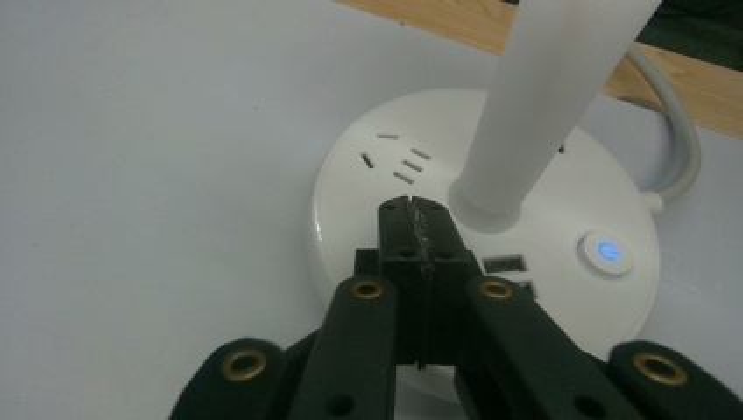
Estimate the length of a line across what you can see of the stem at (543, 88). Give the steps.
Actual size ≈ 2.2 cm
Endpoints: (499, 59), (581, 114)
Size in the image = √((581 − 499)² + (114 − 59)²) = 99 px
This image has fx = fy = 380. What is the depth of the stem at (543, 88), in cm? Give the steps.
Depth = focal length × actual size / size in the image = 380 × 2.2 / 99 = 8.4 cm
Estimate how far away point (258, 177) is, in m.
0.17
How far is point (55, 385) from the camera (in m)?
0.12
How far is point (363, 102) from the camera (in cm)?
19.5
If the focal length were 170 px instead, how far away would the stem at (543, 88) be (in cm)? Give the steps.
Depth = focal length × actual size / size in the image = 170 × 2.2 / 99 = 3.8 cm
